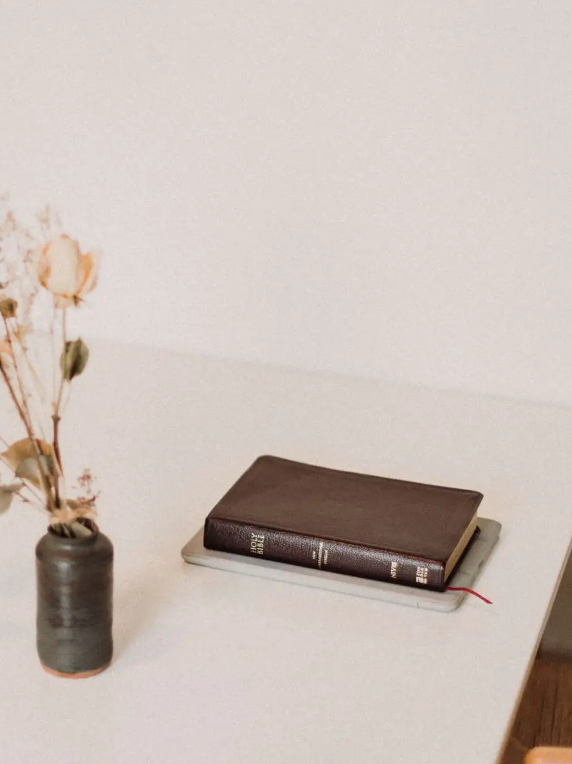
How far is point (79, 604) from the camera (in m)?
1.02
